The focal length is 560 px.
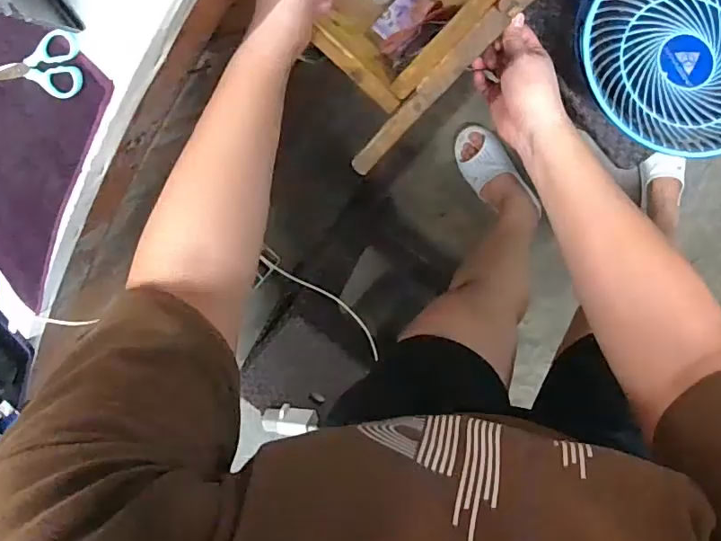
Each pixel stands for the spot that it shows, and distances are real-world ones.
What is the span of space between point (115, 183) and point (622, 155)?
0.59m

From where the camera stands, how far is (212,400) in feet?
0.93

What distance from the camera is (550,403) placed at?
2.149 ft

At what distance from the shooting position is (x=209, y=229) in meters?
0.38

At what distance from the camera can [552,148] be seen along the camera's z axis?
40.4cm

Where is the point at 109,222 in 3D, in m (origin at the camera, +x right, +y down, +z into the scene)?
(-0.262, -0.044, 0.533)

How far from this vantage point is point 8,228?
462 millimetres

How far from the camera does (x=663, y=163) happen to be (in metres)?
1.00

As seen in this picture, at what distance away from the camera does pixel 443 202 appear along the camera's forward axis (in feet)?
3.91

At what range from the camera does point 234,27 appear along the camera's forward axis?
43.6 cm

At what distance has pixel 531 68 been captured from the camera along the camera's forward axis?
1.387 ft

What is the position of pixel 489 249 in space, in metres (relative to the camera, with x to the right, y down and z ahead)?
(0.235, -0.036, 0.991)

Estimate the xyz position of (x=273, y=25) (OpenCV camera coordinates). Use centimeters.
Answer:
(-6.8, -18.5, 39.0)
